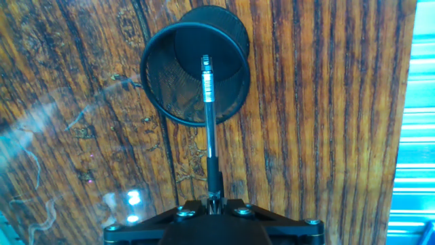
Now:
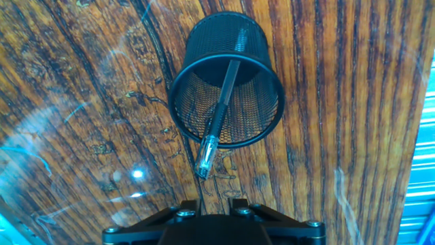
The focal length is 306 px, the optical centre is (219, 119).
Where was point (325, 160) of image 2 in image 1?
[303, 171]
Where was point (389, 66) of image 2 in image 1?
[366, 74]
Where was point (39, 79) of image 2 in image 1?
[33, 53]
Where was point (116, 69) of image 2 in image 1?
[105, 49]
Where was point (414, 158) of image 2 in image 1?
[396, 180]
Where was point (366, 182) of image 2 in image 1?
[346, 203]
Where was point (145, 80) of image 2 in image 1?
[131, 64]
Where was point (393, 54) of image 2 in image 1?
[370, 62]
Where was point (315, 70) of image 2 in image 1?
[292, 70]
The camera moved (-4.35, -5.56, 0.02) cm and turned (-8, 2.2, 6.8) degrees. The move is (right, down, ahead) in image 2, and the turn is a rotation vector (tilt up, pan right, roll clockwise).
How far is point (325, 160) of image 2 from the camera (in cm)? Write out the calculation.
Same point in image 1: (303, 171)
Lens distortion: small
Without the rotation = (303, 171) rotated by (8, -2.2, -6.8) degrees = (293, 118)
Parallax in y = 118 - 160 = -42 px
Pixels from centre = 118 - 119 = -1 px
Depth = (focal length * move down - pixels from centre * move ahead) / parallax = (306 * (-5.56) - (-1) * 0.02) / (-42) = (-1701.36 - (-0.02)) / (-42) = -1701.34 / (-42) = 40.5 cm
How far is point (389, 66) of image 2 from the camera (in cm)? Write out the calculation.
Same point in image 1: (366, 74)
Lens distortion: small
Without the rotation = (366, 74) rotated by (8, -2.2, -6.8) degrees = (348, 13)
Parallax in y = 13 - 66 = -53 px
Pixels from centre = 13 - 119 = -106 px
Depth = (focal length * move down - pixels from centre * move ahead) / parallax = (306 * (-5.56) - (-106) * 0.02) / (-53) = (-1701.36 - (-2.12)) / (-53) = -1699.24 / (-53) = 32.1 cm
